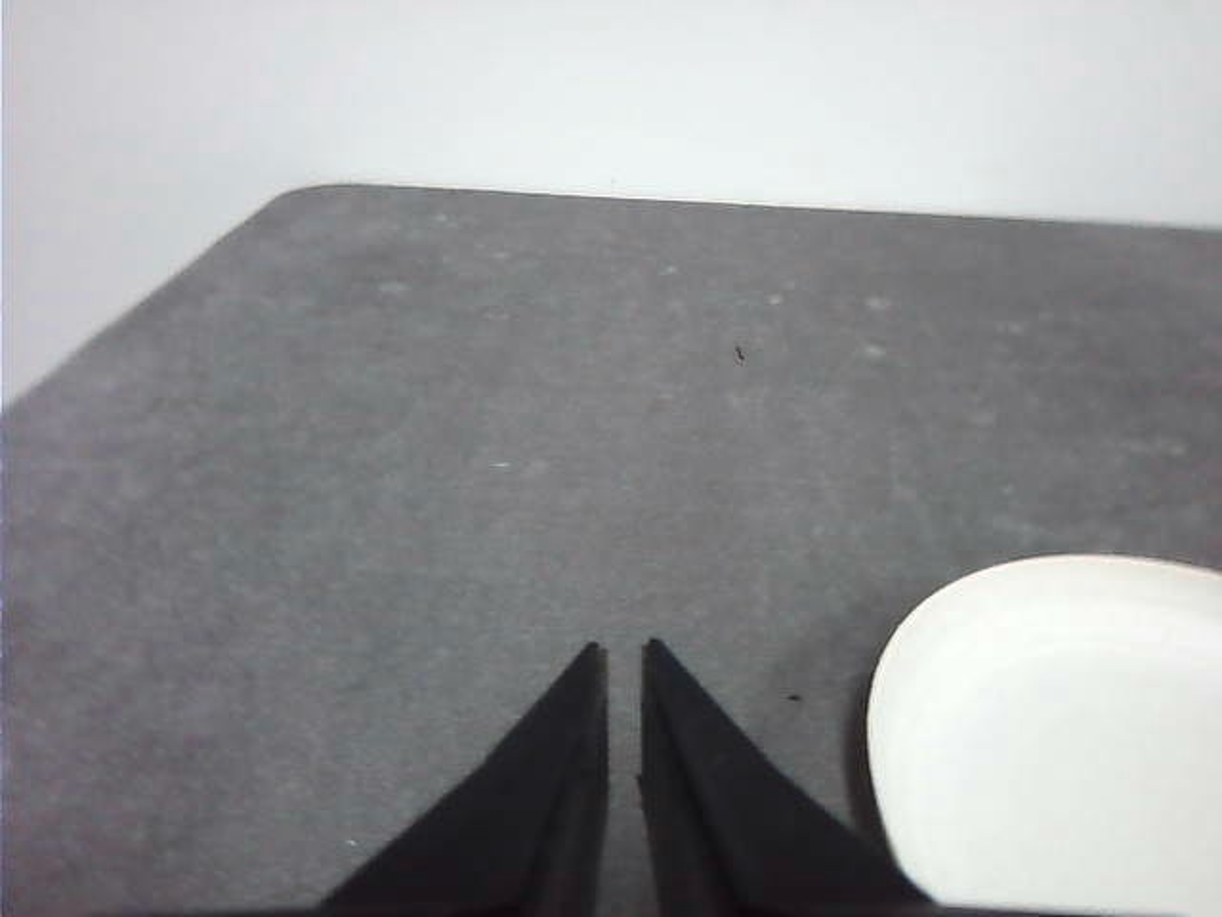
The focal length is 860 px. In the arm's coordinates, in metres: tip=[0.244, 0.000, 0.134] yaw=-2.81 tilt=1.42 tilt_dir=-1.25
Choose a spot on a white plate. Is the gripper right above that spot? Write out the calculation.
White plate: at (1045, 696)
Spot straight below the gripper: below the picture
Error right in the picture ≈ 0.139 m
Error up in the picture ≈ 0.114 m
Picture right, in the arm's axes = (cos(yaw), sin(yaw)) = (cos(-2.81), sin(-2.81)) = (-0.946, -0.326)
Picture up, in the arm's axes = (-sin(yaw), cos(yaw)) = (0.326, -0.946)
Move = error right × picture right + error up × picture up = 0.139 × (-0.946, -0.326) + 0.114 × (0.326, -0.946) = (-0.094, -0.153) m
Goal = tip + move = (0.244, 0.000) + (-0.094, -0.153) = (0.150, -0.153) m
Length of the move = √((-0.094)² + (-0.153)²) = 0.180 m
Lined up (within 0.02 m)? 0.180 ≥ 0.02, so no
